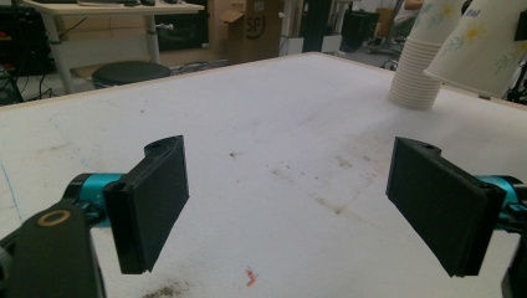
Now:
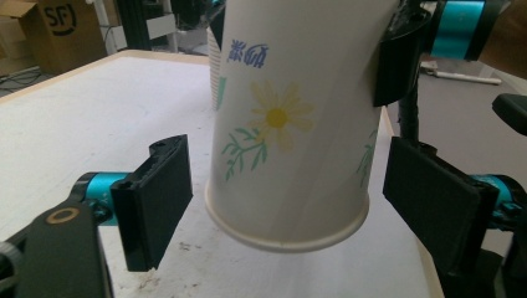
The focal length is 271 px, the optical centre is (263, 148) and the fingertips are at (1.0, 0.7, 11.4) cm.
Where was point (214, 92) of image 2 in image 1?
[394, 86]
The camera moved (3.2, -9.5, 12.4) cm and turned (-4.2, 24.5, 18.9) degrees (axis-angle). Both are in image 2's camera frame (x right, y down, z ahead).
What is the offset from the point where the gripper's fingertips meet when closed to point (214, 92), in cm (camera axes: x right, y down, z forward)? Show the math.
Match in image 1: (394, 86)
Lens distortion: small
With the camera's turn undone = (394, 86) rotated by (4.2, -24.5, -18.9) degrees = (245, 53)
Shift in y = 53 − 92 = -39 px
Pixels from centre = 53 − 148 = -95 px
Depth = (focal length × move down − pixels from centre × move ahead) ÷ shift = (271 × (-9.5) − (-95) × 12.4) ÷ (-39) = (-2574.5 − (-1178)) ÷ (-39) = -1396.5 ÷ (-39) = 35.8 cm
Right of the camera = (x − centre x) × depth ÷ focal length = (214 − 263) × 35.8 ÷ 271 = -6.5 cm
Down from the camera = (y − centre y) × depth ÷ focal length = (92 − 148) × 35.8 ÷ 271 = -7.4 cm
From the fingertips = (right, down, depth) − fingertips = (-6.5, -7.4, 35.8) − (1.0, 0.7, 11.4) = (-7.5, -8.1, 24.4) cm
Between the fingers? no
